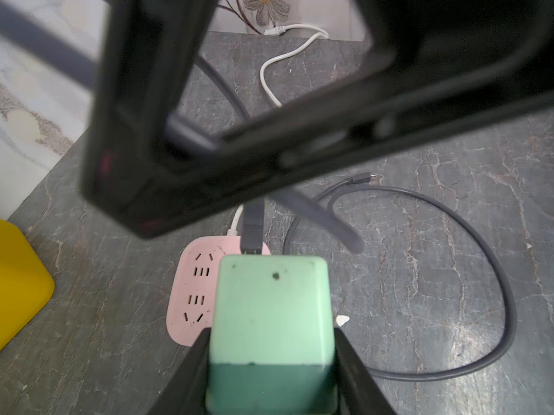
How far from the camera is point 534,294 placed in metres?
0.235

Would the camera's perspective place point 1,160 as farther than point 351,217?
Yes

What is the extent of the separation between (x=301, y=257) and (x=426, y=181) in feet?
0.904

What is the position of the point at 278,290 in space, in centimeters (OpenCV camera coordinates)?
(0.0, 2.4, 7.9)

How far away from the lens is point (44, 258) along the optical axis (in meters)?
0.312

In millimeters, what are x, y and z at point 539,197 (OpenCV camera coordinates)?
(280, -11, 274)

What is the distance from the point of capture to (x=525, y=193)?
0.277m

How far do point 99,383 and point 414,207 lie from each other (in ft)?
1.199

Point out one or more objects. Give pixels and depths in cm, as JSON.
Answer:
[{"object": "mint-green adapter", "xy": [272, 300], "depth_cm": 7.8}]

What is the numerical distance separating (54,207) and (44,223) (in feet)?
0.074

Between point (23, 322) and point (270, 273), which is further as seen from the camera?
point (23, 322)

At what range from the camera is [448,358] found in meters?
0.220

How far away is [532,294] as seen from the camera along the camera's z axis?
0.235 meters

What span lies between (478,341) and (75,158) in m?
0.555

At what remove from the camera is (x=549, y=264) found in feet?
0.801

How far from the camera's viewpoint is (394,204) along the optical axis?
0.290 m

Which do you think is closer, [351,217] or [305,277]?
[305,277]

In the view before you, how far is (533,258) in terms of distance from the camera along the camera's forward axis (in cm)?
24.8
